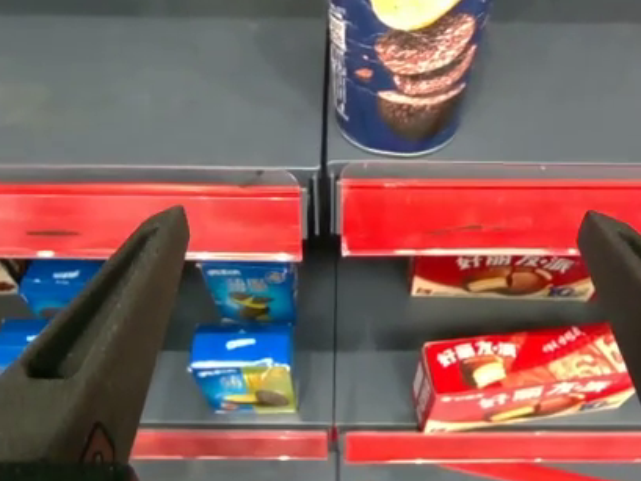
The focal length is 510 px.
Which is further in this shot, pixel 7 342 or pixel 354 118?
pixel 7 342

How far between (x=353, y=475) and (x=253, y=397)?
168mm

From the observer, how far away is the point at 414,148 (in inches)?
10.17

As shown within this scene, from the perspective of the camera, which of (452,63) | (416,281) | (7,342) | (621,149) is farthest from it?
(416,281)

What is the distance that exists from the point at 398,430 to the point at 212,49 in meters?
0.472

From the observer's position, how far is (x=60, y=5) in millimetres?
363

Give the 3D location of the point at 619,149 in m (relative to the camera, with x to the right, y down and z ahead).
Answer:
(0.156, -0.047, 0.257)

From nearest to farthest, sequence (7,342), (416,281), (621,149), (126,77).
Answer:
(621,149) → (126,77) → (7,342) → (416,281)

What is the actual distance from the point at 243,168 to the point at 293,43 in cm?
11.2

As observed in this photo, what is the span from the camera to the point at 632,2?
338 millimetres

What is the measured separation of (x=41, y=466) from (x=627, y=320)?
104 millimetres

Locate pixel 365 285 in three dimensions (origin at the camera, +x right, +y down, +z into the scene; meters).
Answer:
(0.065, 0.064, 0.720)

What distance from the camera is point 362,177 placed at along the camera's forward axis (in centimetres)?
26.1

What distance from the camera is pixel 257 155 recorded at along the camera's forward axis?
0.872ft

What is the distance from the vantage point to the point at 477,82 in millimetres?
295

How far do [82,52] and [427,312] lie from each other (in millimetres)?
514

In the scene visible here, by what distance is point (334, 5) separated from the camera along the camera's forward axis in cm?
22.2

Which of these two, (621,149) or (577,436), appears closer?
(621,149)

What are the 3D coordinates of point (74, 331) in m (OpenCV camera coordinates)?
(-0.040, 0.015, 0.086)

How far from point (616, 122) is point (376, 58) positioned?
5.68 inches

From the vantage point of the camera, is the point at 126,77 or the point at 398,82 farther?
the point at 126,77

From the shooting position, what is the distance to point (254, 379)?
1.782 ft

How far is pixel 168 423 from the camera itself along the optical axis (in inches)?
24.43
